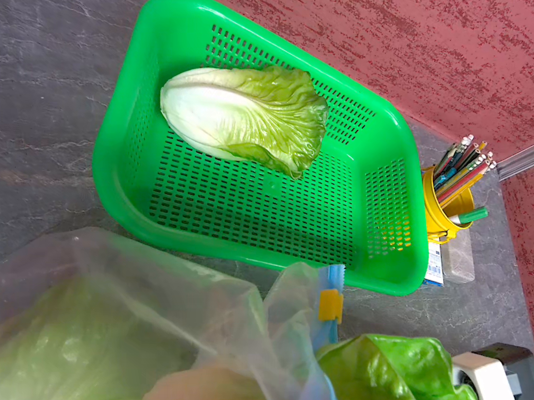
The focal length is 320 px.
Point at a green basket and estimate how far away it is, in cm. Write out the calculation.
Pixel: (193, 202)
Edge pixels: (112, 98), (423, 204)
Size in pixels = sqrt((423 - 112)^2 + (204 - 98)^2) = 329 px
Actual size: about 37.1 cm
Distance = focal length * actual size / size in pixels = 320 * 37.1 / 329 = 36.1 cm
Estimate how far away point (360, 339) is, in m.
0.110
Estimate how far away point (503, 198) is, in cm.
78.8
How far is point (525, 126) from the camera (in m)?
0.731
